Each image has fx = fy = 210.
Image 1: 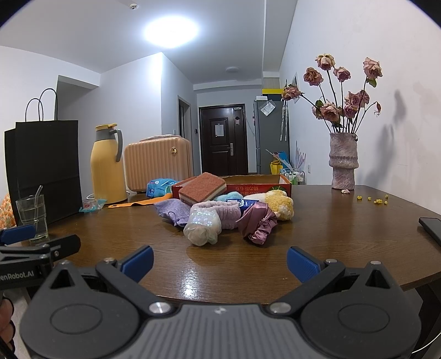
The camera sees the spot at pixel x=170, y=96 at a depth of 3.22 meters.
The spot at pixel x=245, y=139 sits 4.95 meters from the camera.
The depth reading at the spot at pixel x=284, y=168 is 2.81 meters.
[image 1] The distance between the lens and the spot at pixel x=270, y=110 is 3.09 meters.
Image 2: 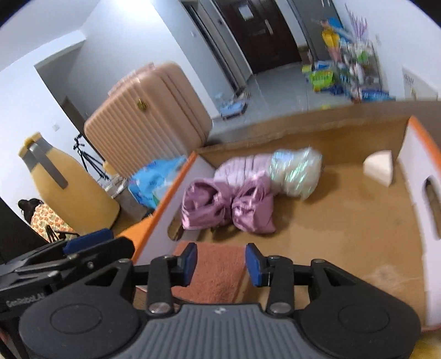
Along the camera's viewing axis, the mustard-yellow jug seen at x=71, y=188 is 0.37 meters out.
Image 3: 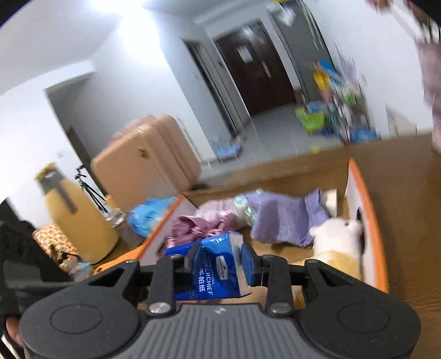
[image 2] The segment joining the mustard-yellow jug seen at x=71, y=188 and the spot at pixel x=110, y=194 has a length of 0.22 meters.
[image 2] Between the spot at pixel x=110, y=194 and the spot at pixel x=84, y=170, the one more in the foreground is the spot at pixel x=84, y=170.
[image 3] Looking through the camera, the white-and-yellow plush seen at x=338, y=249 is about 0.18 meters away.
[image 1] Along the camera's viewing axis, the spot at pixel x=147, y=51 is 2.56 meters out.
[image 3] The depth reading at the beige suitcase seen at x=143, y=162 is 0.49 meters.
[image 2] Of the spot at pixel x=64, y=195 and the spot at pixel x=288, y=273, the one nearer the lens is the spot at pixel x=288, y=273.
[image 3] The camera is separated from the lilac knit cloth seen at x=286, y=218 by 0.28 meters.
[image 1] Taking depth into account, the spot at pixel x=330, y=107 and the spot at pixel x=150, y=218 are 0.68 meters apart.
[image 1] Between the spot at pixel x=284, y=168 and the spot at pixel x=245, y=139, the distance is 2.40 meters.
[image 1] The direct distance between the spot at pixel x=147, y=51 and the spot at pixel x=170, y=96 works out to 0.97 meters.
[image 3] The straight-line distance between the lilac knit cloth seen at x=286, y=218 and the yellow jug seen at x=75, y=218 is 0.51 meters.
